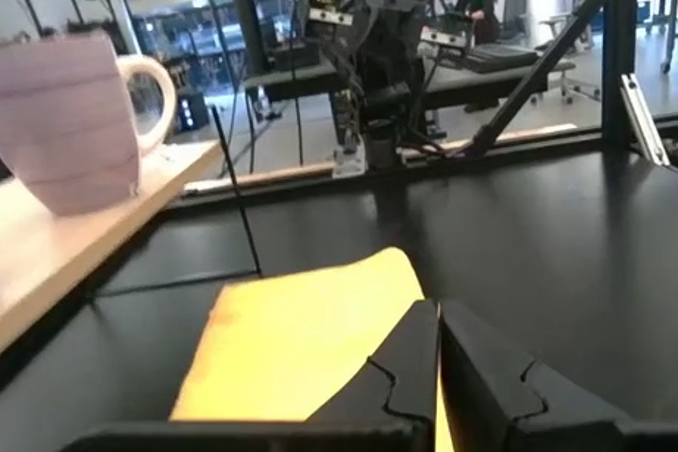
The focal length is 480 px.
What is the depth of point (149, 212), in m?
0.323
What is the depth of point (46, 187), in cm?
29.1
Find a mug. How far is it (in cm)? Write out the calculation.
Position in the image: (44, 89)
Opposite edges: (56, 38), (81, 213)
Size in pixels = √((81 − 56)² + (213 − 38)²) = 177 px
Real size ≈ 10.4 cm
Distance = focal length × real size ÷ size in pixels = 480 × 10.4 ÷ 177 = 28.2 cm
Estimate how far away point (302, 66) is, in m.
1.137
